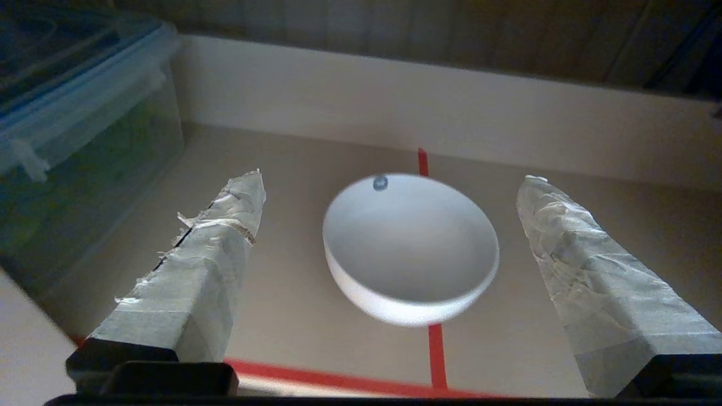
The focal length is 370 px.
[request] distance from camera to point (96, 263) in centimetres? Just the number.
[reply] 26.1
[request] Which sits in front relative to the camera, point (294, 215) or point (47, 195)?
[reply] point (47, 195)
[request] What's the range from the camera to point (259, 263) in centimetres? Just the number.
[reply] 27.7
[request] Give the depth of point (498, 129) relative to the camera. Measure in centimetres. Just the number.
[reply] 38.7
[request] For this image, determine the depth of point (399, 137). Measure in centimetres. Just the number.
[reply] 40.5
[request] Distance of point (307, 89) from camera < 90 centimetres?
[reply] Yes
